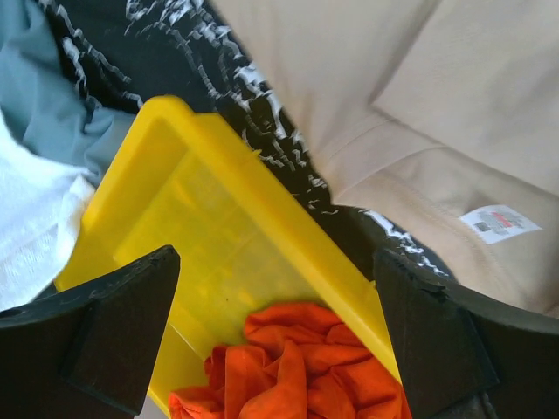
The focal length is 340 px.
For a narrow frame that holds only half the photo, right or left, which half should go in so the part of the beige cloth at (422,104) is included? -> right
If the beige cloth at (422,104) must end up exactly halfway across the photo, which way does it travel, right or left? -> left
